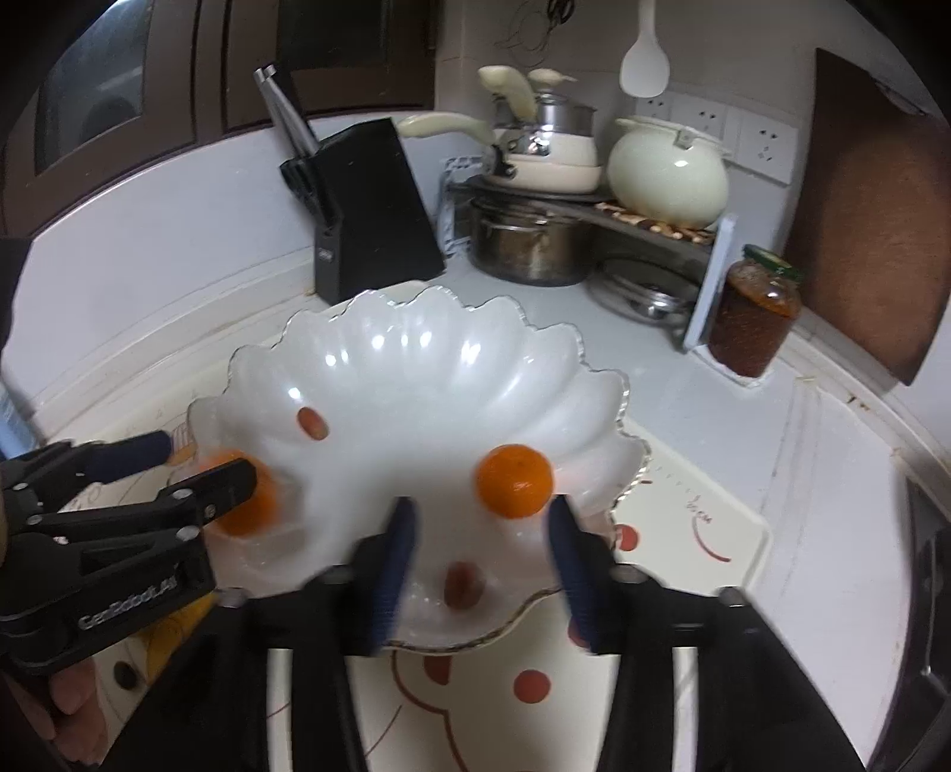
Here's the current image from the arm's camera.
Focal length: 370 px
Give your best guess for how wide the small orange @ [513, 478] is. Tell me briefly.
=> My estimate is 4.5 cm.
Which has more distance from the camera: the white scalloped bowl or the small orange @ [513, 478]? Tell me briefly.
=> The white scalloped bowl is further.
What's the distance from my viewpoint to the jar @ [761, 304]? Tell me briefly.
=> The jar @ [761, 304] sits about 30.0 cm away.
